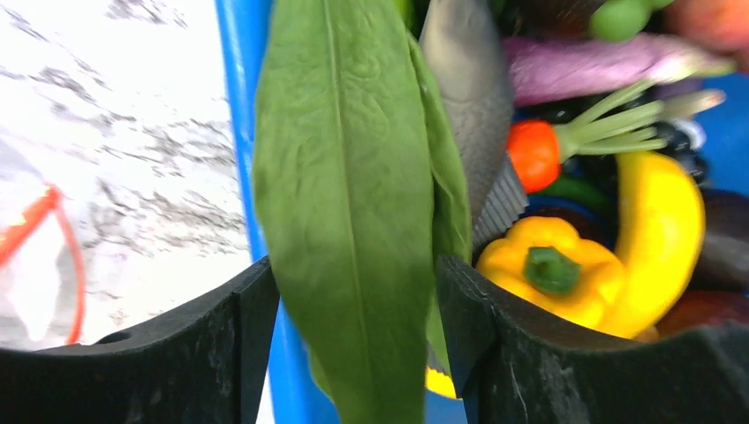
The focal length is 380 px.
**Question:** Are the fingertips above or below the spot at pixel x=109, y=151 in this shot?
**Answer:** below

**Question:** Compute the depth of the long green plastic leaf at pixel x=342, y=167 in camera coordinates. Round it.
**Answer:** 14 cm

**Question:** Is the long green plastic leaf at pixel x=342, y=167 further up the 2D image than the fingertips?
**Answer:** yes

